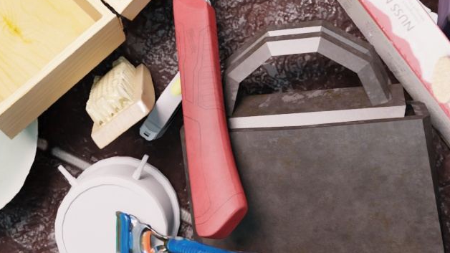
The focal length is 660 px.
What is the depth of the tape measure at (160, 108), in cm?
57.2
